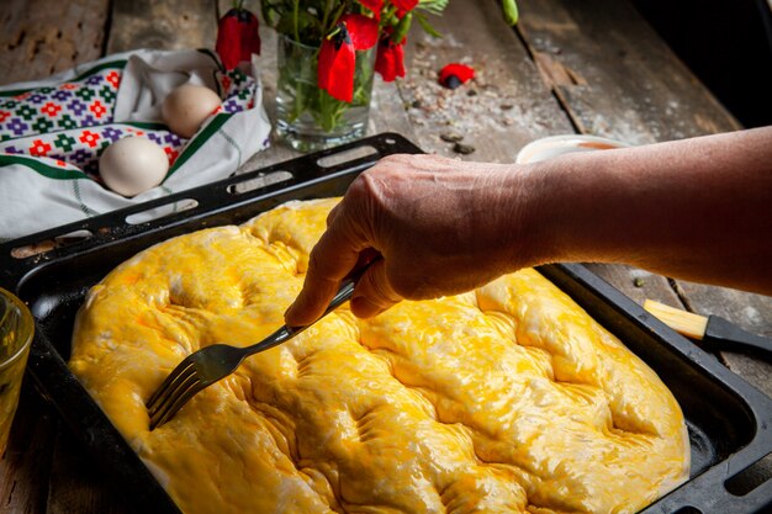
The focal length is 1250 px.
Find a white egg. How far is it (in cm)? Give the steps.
Location: (133, 165)
Endpoints: (99, 170), (168, 160)
Size in the image = √((168 − 99)² + (170 − 160)²) = 70 px
Physical size ≈ 5.2 cm
Distance = focal length × physical size / size in the image = 1250 × 5.2 / 70 = 92.9 cm
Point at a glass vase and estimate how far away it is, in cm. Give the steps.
Location: (315, 102)
Endpoints: (278, 38), (349, 141)
Size in the image = √((349 − 278)² + (141 − 38)²) = 125 px
Physical size ≈ 10.0 cm
Distance = focal length × physical size / size in the image = 1250 × 10.0 / 125 = 100.0 cm
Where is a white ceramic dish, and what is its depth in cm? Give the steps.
Location: (564, 147)
Endpoints: (518, 153), (629, 144)
Size in the image = √((629 − 518)² + (153 − 144)²) = 111 px
Physical size ≈ 9.0 cm
Distance = focal length × physical size / size in the image = 1250 × 9.0 / 111 = 101.4 cm
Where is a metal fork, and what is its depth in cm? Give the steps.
Location: (223, 363)
Endpoints: (149, 407), (366, 266)
Size in the image = √((366 − 149)² + (407 − 266)²) = 259 px
Physical size ≈ 15.0 cm
Distance = focal length × physical size / size in the image = 1250 × 15.0 / 259 = 72.4 cm
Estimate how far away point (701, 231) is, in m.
0.616
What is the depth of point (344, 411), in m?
0.730
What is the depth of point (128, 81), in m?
1.055
